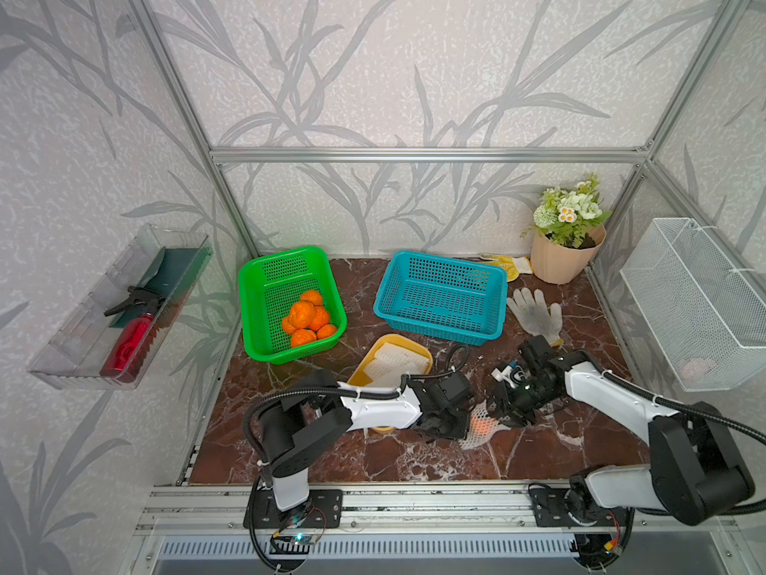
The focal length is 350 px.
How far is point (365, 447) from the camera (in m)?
0.836
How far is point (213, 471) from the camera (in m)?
0.805
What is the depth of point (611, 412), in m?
0.546
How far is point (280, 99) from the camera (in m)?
0.868
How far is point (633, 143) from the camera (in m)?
0.954
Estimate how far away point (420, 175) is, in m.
1.034
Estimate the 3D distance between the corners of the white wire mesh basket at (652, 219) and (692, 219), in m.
0.095
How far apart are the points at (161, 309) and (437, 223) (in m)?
0.803
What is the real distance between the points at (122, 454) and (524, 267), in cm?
115.0
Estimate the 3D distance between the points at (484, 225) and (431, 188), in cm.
23.1
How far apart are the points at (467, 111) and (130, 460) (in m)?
1.088
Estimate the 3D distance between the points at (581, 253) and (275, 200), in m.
0.933
